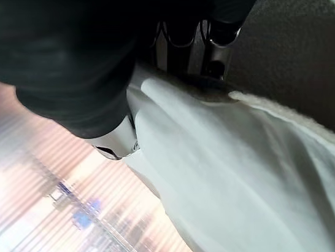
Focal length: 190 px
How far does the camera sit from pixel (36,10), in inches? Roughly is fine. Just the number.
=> 3
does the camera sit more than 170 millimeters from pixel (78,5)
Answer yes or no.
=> No.
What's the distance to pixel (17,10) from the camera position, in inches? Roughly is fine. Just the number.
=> 3
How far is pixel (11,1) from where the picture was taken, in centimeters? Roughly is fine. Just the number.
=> 8
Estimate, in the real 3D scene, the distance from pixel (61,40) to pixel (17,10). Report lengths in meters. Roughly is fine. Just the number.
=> 0.02
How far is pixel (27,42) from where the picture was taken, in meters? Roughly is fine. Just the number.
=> 0.10
